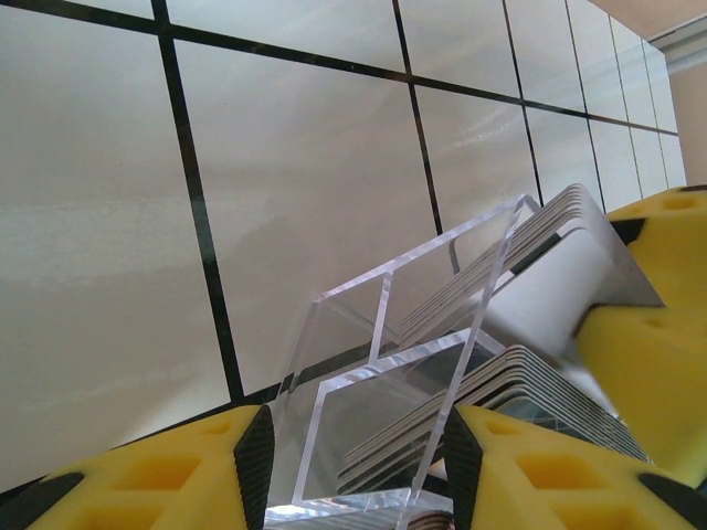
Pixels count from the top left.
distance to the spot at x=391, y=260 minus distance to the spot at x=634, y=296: 51 mm
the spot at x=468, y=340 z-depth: 98 mm
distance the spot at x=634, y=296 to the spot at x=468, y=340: 48 mm
